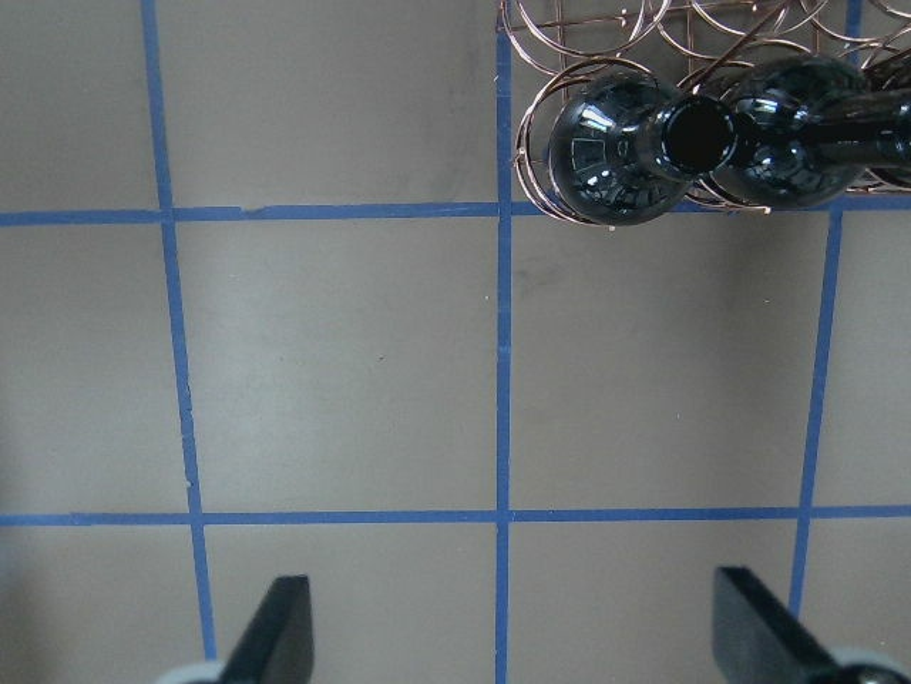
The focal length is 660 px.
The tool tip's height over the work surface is 0.337 meters.
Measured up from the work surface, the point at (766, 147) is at 0.164 meters.
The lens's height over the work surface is 0.481 meters.
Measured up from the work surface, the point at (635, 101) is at 0.169 meters.
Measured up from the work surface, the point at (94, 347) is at 0.000 meters.
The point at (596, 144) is 0.171 meters above the work surface.
